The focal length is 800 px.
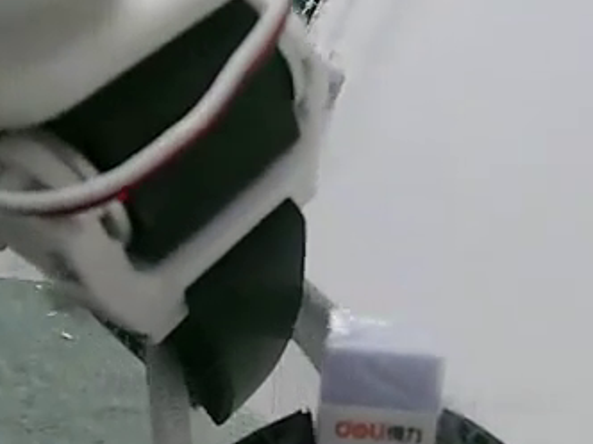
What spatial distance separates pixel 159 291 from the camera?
11.9 cm

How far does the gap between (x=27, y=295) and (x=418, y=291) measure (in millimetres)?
262

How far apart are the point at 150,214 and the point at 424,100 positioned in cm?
48.7

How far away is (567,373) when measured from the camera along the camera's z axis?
1.490ft

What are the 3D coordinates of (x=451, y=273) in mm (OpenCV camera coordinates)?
(102, 34, 526)

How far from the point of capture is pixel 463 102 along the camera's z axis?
55.5 centimetres

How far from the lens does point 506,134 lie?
527mm

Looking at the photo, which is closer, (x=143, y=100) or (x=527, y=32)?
(x=143, y=100)

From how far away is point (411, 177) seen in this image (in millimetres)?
567

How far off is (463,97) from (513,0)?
7.2 centimetres

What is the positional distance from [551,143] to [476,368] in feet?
0.498

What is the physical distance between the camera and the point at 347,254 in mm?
589

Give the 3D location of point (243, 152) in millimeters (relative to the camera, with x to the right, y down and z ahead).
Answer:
(-8, -10, 120)

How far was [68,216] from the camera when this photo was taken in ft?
0.347

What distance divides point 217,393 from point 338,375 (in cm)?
3.5

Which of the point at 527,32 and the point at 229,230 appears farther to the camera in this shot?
the point at 527,32

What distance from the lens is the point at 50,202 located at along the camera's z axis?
0.104 meters

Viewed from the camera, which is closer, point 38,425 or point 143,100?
point 143,100

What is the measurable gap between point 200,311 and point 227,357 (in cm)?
1.5

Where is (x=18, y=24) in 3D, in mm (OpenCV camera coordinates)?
(-34, -25, 108)

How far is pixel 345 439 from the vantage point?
11.7 cm
